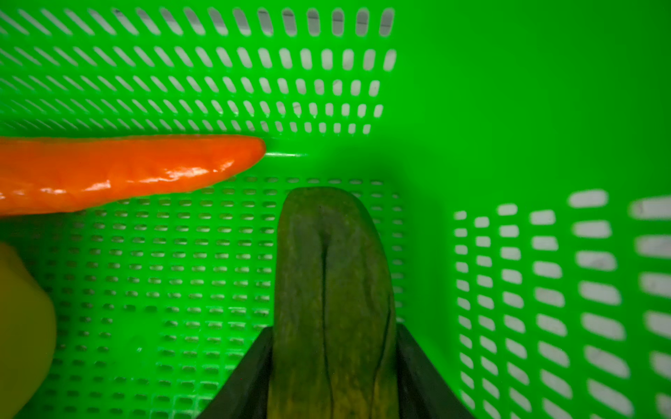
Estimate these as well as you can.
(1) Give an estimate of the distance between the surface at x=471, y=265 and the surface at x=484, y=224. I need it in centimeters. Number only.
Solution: 1.7
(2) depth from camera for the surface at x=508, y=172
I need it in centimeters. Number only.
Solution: 8.0
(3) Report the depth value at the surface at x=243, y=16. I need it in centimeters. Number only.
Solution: 7.2
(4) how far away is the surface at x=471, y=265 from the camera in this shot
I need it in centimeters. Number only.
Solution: 9.8
